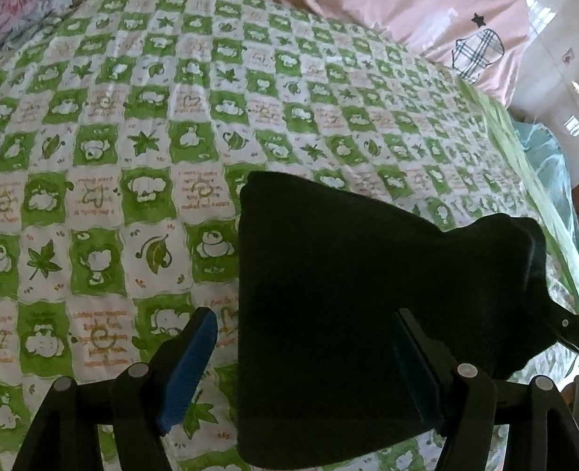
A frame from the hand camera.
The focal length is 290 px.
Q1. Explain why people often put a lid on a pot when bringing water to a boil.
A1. A lid traps heat and steam, so the water boils faster.

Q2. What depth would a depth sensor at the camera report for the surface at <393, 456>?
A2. 15.4 centimeters

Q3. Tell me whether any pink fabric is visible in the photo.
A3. Yes, near the top right.

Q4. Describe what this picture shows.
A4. A dark piece of fabric, folded over at one end, lies on a green-and-white patterned cloth with dark gripper parts in the foreground and some pink fabric at the top.

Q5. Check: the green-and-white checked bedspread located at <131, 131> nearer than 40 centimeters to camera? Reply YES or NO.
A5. YES

